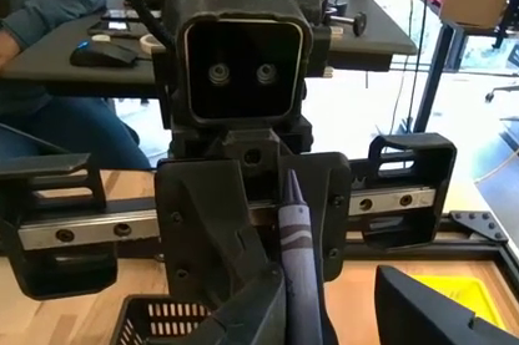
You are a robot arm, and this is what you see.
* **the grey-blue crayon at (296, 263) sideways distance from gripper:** Left 1.1 centimetres.
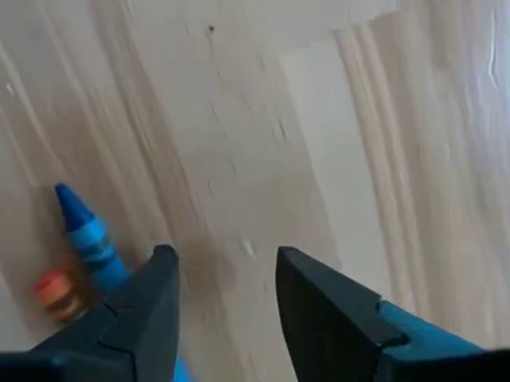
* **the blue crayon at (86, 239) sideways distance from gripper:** Left 3.8 centimetres.
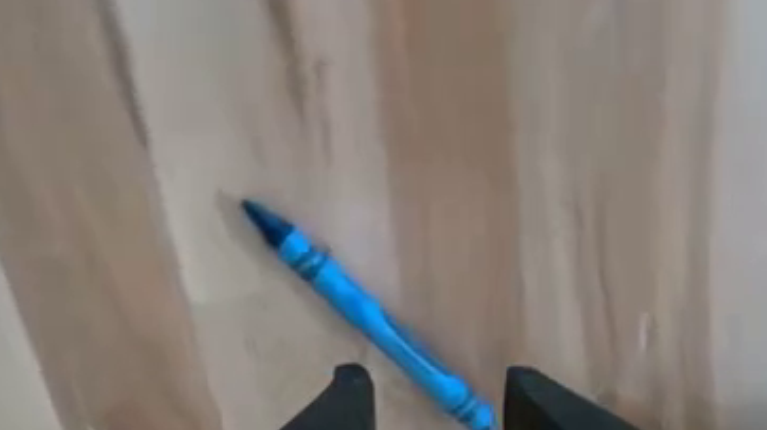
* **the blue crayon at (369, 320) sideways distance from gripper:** Left 1.4 centimetres.
